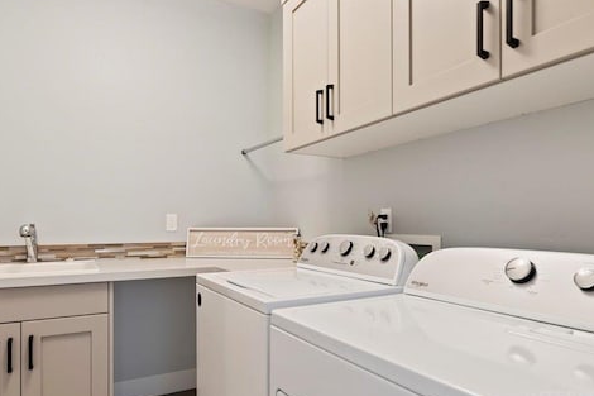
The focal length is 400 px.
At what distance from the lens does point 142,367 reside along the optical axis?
2.43 metres

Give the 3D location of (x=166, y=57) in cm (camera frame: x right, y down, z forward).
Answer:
(-85, -90, 257)

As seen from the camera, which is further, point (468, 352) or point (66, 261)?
point (66, 261)

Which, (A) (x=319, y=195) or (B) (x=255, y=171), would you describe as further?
(B) (x=255, y=171)

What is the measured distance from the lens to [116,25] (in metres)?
2.41

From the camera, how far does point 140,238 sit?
244 centimetres

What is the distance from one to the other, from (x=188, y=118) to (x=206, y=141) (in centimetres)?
19

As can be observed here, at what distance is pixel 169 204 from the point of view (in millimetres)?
2549

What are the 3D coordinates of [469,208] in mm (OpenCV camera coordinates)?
(619, 36, 1492)

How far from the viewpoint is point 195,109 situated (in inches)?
105

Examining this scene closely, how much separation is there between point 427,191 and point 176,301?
1712 mm

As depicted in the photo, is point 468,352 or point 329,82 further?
point 329,82

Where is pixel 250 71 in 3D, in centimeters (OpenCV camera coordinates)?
(-34, -91, 289)

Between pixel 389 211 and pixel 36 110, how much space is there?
1980 millimetres

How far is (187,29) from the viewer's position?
8.68ft

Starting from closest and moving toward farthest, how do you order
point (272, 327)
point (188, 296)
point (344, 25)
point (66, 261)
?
point (272, 327)
point (344, 25)
point (66, 261)
point (188, 296)

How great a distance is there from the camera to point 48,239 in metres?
2.18

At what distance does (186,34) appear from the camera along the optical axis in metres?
2.64

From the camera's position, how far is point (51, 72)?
223 centimetres

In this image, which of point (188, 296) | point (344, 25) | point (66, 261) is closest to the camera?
point (344, 25)

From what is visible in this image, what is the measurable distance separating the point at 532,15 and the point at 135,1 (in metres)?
2.32

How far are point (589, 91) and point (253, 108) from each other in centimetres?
212

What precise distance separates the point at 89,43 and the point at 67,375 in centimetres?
181
